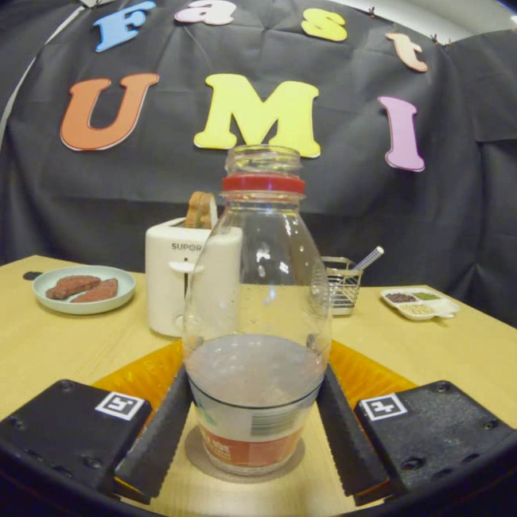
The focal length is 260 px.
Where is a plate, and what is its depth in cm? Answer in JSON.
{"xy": [443, 307], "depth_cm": 42.0}
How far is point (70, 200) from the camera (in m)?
0.61
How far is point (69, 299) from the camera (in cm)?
33.1
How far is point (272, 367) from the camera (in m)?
0.08
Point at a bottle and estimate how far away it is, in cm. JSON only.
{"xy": [256, 303], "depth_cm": 8.0}
